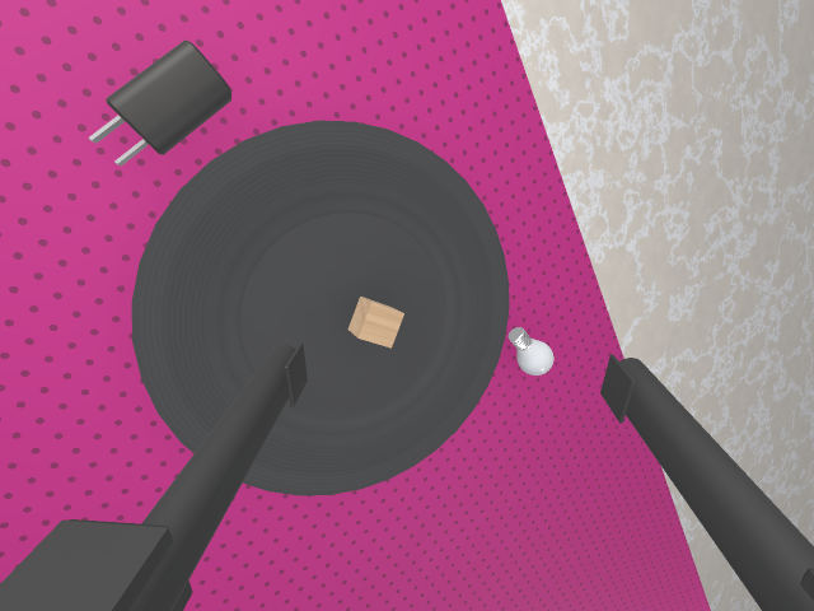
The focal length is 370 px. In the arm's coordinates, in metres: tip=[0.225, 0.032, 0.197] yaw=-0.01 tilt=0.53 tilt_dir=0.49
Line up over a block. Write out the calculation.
Block: pixel (375, 322)
Spot straight below the gripper: (355, 306)
Gap right in the image ≈ 0.006 m
Gap up in the image ≈ -0.006 m
Image right, in the arm's axes = (cos(yaw), sin(yaw)) = (cos(-0.01), sin(-0.01)) = (1.000, -0.010)
Image up, in the arm's axes = (-sin(yaw), cos(yaw)) = (0.010, 1.000)
Move = gap right · image right + gap up · image up = 0.006 · (1.000, -0.010) + (-0.006) · (0.010, 1.000) = (0.006, -0.006) m
New position = tip + move = (0.225, 0.032) + (0.006, -0.006) = (0.231, 0.026) m
Distance to move = √(0.006² + (-0.006)²) = 0.008 m
Lined up before moving (within 0.02 m)? 0.008 < 0.02, so yes
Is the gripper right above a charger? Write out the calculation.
Charger: pixel (167, 101)
Spot straight below the gripper: (355, 306)
Gap right in the image ≈ -0.094 m
Gap up in the image ≈ 0.104 m
Image right, in the arm's axes = (cos(yaw), sin(yaw)) = (cos(-0.01), sin(-0.01)) = (1.000, -0.010)
Image up, in the arm's axes = (-sin(yaw), cos(yaw)) = (0.010, 1.000)
Move = gap right · image right + gap up · image up = -0.094 · (1.000, -0.010) + 0.104 · (0.010, 1.000) = (-0.093, 0.105) m
New position = tip + move = (0.225, 0.032) + (-0.093, 0.105) = (0.132, 0.137) m
Distance to move = √((-0.093)² + 0.105²) = 0.140 m
Lined up (within 0.02 m)? 0.140 ≥ 0.02, so no
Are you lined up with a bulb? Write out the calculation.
Bulb: pixel (531, 353)
Spot straight below the gripper: (355, 306)
Gap right in the image ≈ 0.134 m
Gap up in the image ≈ -0.041 m
Image right, in the arm's axes = (cos(yaw), sin(yaw)) = (cos(-0.01), sin(-0.01)) = (1.000, -0.010)
Image up, in the arm's axes = (-sin(yaw), cos(yaw)) = (0.010, 1.000)
Move = gap right · image right + gap up · image up = 0.134 · (1.000, -0.010) + (-0.041) · (0.010, 1.000) = (0.134, -0.042) m
New position = tip + move = (0.225, 0.032) + (0.134, -0.042) = (0.359, -0.010) m
Distance to move = √(0.134² + (-0.042)²) = 0.140 m
Lined up (within 0.02 m)? 0.140 ≥ 0.02, so no
